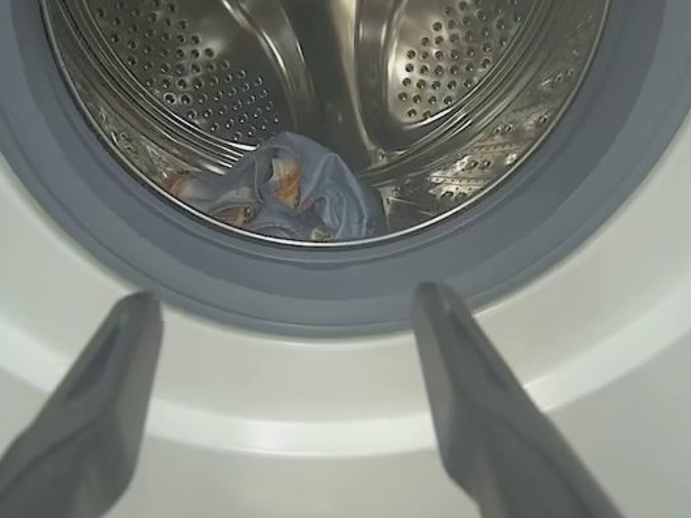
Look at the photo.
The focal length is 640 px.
Q1. Camera distance of the spot at pixel [212, 367] in cm? Answer in JSON.
A1. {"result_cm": 37.2}

Q2. Estimate the true distance between the spot at pixel [619, 12] and the spot at pixel [212, 367]. Answer in cm. Answer in JSON.
A2. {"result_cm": 28.3}

Q3. Range to the spot at pixel [619, 12] in cm? Answer in JSON.
A3. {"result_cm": 29.7}

Q4. Who is nearer to the camera, the spot at pixel [541, 338] or the spot at pixel [62, 202]? Answer in JSON.
A4. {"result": "spot at pixel [62, 202]"}

Q5. Between the spot at pixel [160, 483] and the spot at pixel [463, 209], what's the distance in cm? Answer in JSON.
A5. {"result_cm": 25.5}

Q6. distance camera the spot at pixel [160, 483]
Answer in cm. Answer in JSON.
A6. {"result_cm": 39.8}

Q7. How far is it from the spot at pixel [541, 338] over to the spot at pixel [605, 414] in cm? Answer in JSON.
A7. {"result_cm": 6.4}

